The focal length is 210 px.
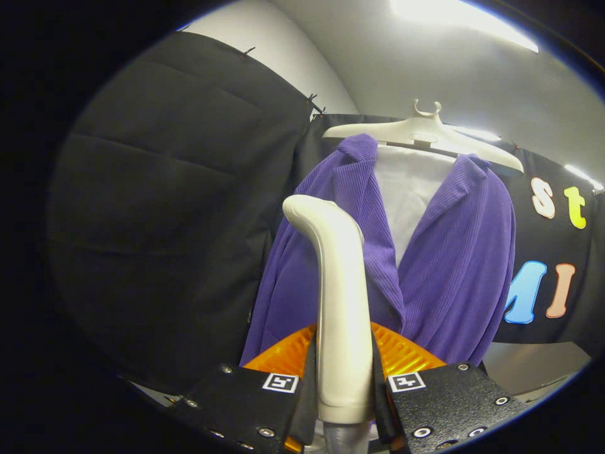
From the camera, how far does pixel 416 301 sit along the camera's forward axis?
0.20 metres

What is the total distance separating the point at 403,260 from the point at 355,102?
3.40 metres

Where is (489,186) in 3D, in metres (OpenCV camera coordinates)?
(0.248, -0.069, 0.189)

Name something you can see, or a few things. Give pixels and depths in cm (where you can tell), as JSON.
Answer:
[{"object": "purple jacket", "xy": [457, 265], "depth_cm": 18.4}, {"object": "white hanger", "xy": [422, 132]}, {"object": "upright white steamer handle", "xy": [337, 302], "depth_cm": 11.2}]

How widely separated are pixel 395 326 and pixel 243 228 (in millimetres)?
768

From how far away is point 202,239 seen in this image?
0.73 m

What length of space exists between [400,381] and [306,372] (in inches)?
1.70

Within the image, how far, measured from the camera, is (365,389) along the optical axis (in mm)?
66

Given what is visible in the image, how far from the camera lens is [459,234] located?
0.19 metres

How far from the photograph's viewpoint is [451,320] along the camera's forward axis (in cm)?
17.5

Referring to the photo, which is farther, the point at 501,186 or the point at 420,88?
the point at 420,88

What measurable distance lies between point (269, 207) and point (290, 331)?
2.462ft

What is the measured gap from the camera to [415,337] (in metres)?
0.18

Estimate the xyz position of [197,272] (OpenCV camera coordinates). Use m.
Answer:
(-0.415, 0.192, 0.711)

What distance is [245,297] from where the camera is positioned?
862 millimetres

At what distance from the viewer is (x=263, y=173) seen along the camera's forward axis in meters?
0.93

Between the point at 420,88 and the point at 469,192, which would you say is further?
the point at 420,88

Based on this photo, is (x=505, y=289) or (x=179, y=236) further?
(x=179, y=236)
